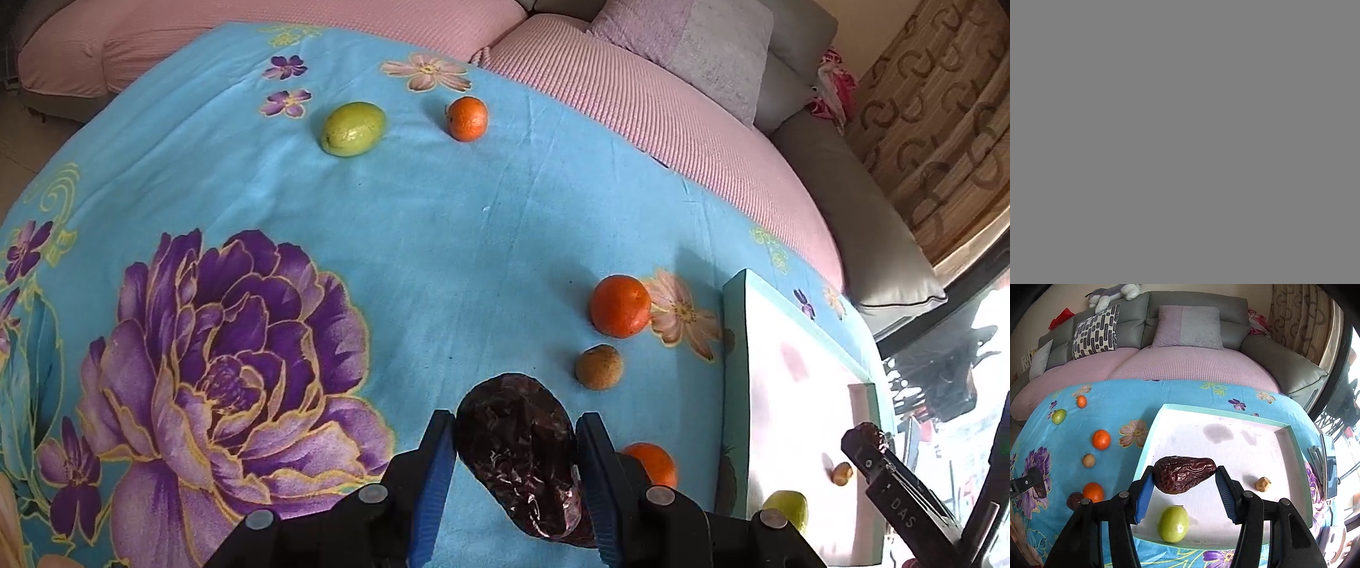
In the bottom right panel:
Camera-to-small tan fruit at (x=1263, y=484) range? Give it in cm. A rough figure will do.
17 cm
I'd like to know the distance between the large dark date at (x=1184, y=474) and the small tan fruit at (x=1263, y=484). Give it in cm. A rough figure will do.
14 cm
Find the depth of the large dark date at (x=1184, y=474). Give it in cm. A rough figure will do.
10 cm
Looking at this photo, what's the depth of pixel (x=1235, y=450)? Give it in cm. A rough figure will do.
23 cm
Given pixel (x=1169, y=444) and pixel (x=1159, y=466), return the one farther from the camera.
pixel (x=1169, y=444)
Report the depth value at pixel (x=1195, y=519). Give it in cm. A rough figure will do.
16 cm
